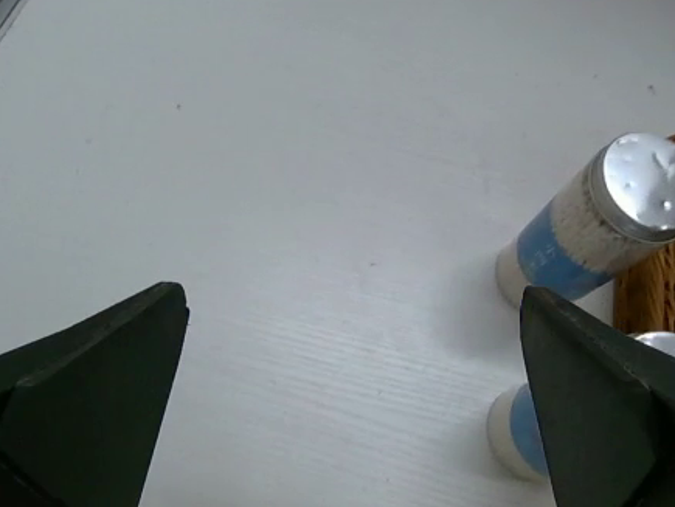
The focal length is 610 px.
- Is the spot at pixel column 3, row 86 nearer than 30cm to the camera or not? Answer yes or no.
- No.
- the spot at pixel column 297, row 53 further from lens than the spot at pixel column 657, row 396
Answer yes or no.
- Yes.
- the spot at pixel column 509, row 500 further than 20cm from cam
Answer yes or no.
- Yes.
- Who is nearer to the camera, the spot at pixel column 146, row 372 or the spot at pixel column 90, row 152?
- The spot at pixel column 146, row 372.
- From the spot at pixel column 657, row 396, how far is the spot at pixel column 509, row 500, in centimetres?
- 32.5cm.
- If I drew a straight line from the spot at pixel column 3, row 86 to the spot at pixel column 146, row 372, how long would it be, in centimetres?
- 39.0cm.
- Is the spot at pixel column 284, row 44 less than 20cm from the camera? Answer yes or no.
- No.
